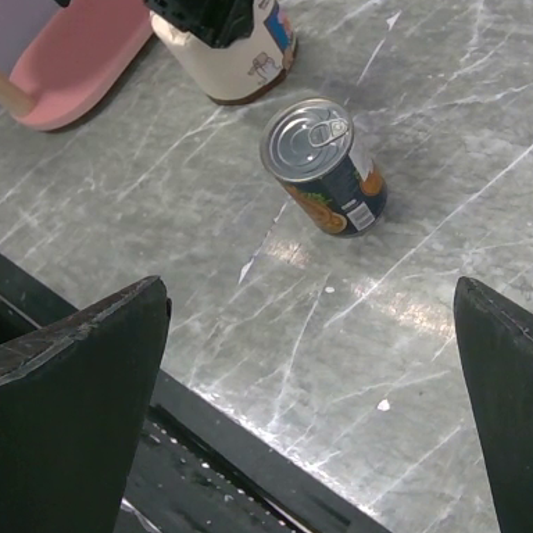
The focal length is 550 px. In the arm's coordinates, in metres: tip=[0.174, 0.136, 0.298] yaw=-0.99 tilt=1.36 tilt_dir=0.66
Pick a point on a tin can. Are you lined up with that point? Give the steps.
Tin can: at (312, 150)
Where the gripper would land if lowered straight down: (468, 419)
Offset right in the picture ≈ -0.076 m
Offset up in the picture ≈ 0.179 m
Picture right, in the arm's axes = (cos(yaw), sin(yaw)) = (cos(-0.99), sin(-0.99)) = (0.549, -0.836)
Picture up, in the arm's axes = (-sin(yaw), cos(yaw)) = (0.836, 0.549)
Move = offset right × picture right + offset up × picture up = -0.076 × (0.549, -0.836) + 0.179 × (0.836, 0.549) = (0.108, 0.162) m
Target = tip + move = (0.174, 0.136) + (0.108, 0.162) = (0.282, 0.298) m
Length of the move = √(0.108² + 0.162²) = 0.195 m
Lined up (within 0.02 m)? 0.195 ≥ 0.02, so no
